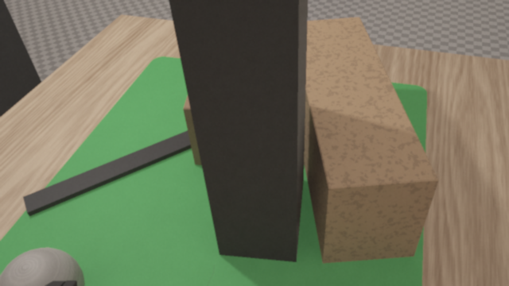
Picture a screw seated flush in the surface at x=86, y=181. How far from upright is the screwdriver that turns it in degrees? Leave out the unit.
0
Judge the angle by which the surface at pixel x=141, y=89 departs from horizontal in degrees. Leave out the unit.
0
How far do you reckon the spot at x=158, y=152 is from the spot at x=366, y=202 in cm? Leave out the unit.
22.7
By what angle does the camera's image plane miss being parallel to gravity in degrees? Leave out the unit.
42
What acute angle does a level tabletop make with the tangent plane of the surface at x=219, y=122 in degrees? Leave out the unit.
90
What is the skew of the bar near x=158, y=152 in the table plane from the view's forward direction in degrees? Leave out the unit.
63
